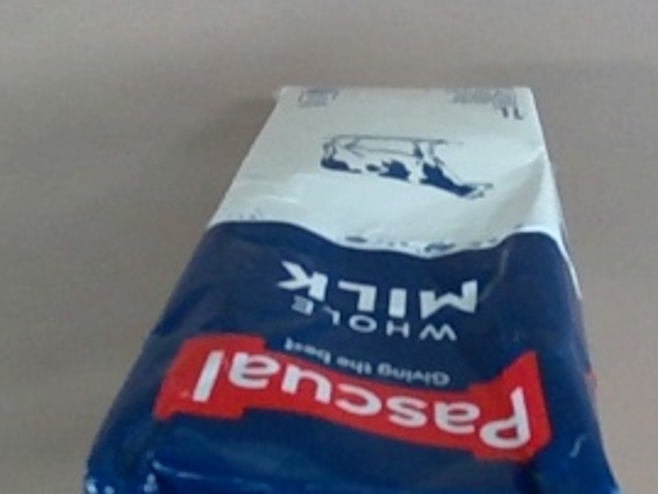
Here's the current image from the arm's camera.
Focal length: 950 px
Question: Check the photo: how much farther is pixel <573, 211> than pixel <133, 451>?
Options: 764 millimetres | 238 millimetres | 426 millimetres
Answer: 238 millimetres

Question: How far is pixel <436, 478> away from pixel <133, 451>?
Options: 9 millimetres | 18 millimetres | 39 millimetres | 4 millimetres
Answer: 39 millimetres

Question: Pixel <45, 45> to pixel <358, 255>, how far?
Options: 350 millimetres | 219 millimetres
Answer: 219 millimetres

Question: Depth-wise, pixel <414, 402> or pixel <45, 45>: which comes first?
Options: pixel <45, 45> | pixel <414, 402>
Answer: pixel <414, 402>

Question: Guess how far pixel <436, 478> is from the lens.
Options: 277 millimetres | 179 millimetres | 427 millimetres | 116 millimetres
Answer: 116 millimetres

